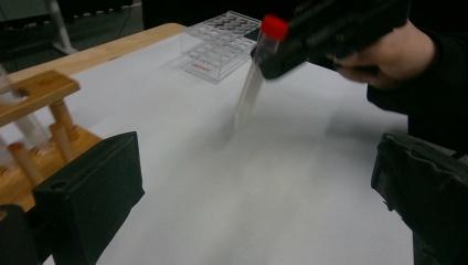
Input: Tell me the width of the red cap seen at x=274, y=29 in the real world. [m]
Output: Maybe 0.022 metres.
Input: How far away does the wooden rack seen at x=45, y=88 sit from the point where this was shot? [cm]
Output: 20.8 centimetres from the camera.
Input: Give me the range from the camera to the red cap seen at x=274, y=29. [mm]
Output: It's 194 millimetres away.
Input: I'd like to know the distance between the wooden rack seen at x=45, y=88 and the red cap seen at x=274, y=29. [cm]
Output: Approximately 20.3 centimetres.
